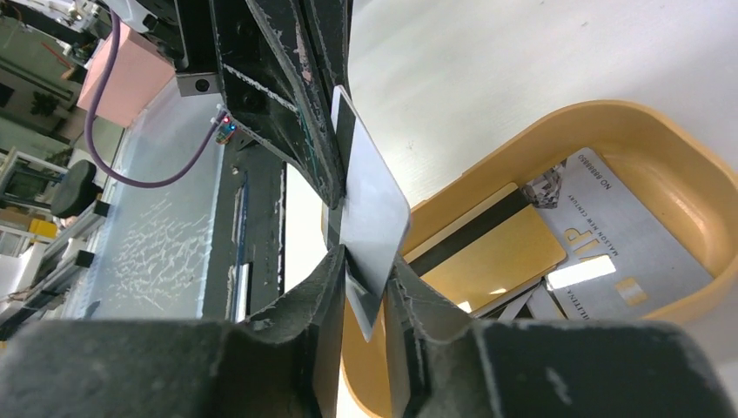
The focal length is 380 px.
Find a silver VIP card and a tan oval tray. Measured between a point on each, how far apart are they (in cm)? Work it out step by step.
Silver VIP card: at (628, 270), depth: about 16.6 cm
Tan oval tray: at (669, 170), depth: about 17.1 cm
Offset across the image: about 5.0 cm
Depth offset = 17.1 - 16.6 = 0.5 cm
Distance = sqrt(offset across the image^2 + depth offset^2) = sqrt(5.0^2 + 0.5^2) = 5.0 cm
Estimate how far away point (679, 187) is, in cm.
16.9
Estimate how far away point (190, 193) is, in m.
0.516
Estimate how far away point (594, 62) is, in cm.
22.6
